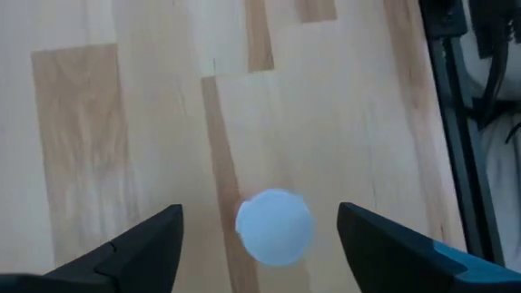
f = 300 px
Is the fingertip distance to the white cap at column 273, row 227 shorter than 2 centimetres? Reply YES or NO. YES
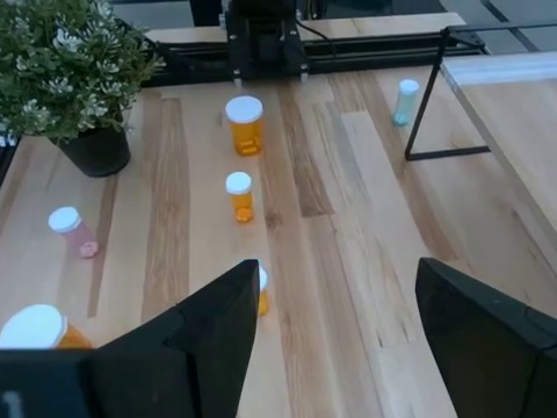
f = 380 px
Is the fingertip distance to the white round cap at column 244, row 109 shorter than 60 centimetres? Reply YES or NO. YES
